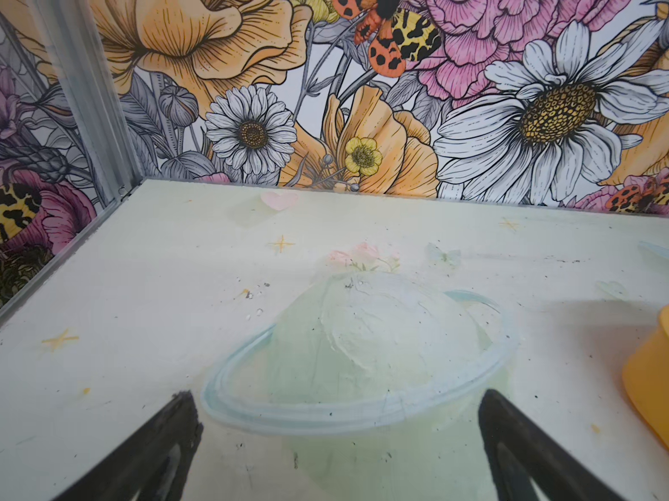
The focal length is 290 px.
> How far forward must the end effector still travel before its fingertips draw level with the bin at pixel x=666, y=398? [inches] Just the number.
2.7
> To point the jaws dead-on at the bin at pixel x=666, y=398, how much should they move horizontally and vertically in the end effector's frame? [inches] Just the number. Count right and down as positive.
(9.0, 3.5)
